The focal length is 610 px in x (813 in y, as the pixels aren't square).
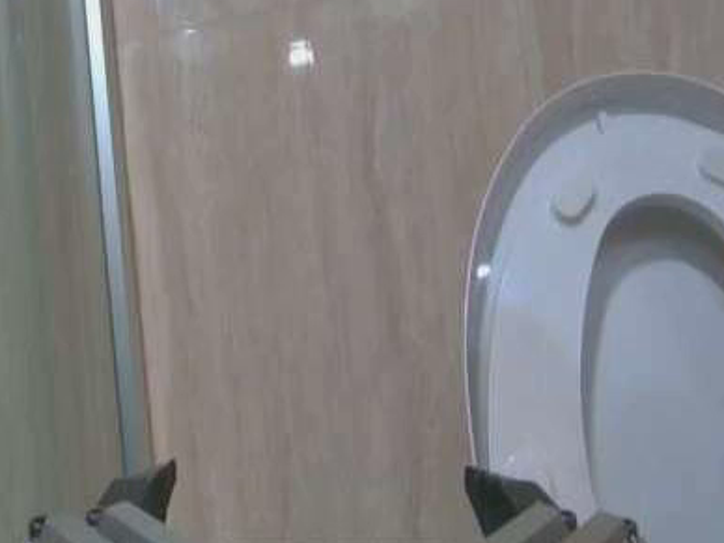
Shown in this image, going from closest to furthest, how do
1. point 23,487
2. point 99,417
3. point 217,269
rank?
point 23,487, point 99,417, point 217,269

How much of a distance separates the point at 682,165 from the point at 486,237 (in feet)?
0.589

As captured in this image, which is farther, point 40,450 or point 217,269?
point 217,269

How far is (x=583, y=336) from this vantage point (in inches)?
22.50

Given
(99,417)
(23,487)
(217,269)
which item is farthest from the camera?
(217,269)

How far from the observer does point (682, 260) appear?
23.35 inches

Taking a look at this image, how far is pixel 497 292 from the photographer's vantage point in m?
0.567

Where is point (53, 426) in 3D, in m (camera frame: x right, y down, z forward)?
(-0.337, 0.126, 0.621)

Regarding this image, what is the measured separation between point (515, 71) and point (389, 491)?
45.8 cm

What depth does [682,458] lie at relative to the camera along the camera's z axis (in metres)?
0.563

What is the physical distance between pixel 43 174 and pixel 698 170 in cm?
67.4

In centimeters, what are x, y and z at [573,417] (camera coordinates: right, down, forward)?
(17.2, 9.0, 51.8)

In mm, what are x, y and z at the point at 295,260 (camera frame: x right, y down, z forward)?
(-96, -11, 835)

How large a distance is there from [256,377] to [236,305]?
0.268 feet

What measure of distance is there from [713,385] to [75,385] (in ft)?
2.167

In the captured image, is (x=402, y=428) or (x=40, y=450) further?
(x=402, y=428)

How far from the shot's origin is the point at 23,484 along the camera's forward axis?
1.802 feet

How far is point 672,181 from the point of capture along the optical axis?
576 millimetres

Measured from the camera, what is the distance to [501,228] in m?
0.591

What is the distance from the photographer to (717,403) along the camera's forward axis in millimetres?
570

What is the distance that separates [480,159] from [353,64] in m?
0.202

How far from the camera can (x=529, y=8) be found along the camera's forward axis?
34.04 inches

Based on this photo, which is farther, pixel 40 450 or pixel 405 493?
pixel 405 493
